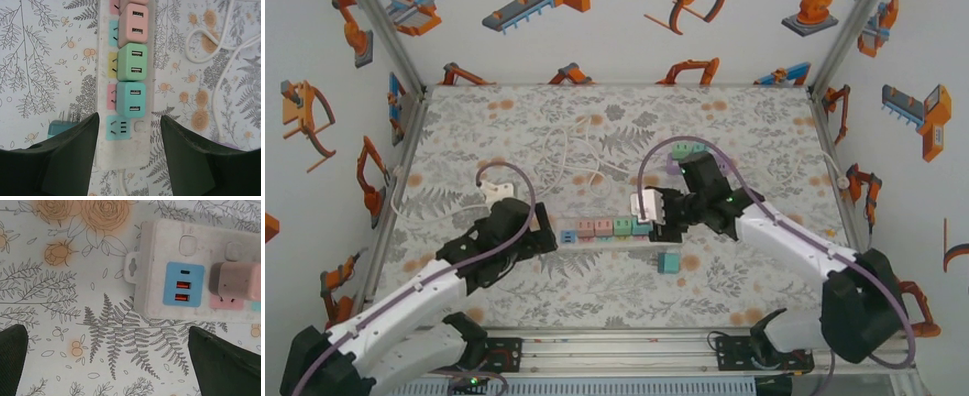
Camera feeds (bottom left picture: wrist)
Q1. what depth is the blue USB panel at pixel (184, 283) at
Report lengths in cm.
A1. Along the camera's viewing axis, the blue USB panel at pixel (184, 283) is 21.5 centimetres out.

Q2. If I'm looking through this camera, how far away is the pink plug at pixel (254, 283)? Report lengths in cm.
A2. The pink plug at pixel (254, 283) sits 17.8 centimetres from the camera.

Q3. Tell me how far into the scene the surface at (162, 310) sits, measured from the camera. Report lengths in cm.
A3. The depth of the surface at (162, 310) is 21.0 centimetres.

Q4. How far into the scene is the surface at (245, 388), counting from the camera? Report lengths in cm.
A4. The camera depth at the surface at (245, 388) is 9.0 centimetres.

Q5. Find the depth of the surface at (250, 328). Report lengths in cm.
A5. In this image, the depth of the surface at (250, 328) is roughly 27.8 centimetres.

